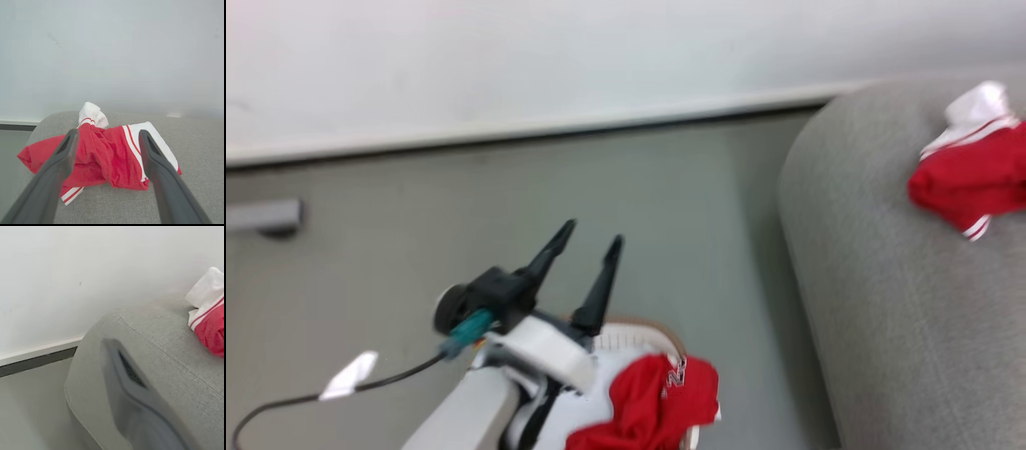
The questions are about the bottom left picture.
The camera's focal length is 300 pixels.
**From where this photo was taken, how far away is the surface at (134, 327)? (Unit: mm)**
512 mm

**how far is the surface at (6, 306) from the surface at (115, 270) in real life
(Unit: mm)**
320 mm

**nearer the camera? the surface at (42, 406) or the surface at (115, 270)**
the surface at (42, 406)

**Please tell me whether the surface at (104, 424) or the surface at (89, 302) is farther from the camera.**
the surface at (89, 302)

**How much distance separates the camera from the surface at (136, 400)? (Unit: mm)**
80 mm

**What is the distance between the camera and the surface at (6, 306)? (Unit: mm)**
618 mm

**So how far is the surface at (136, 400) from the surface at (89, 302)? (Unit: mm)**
743 mm

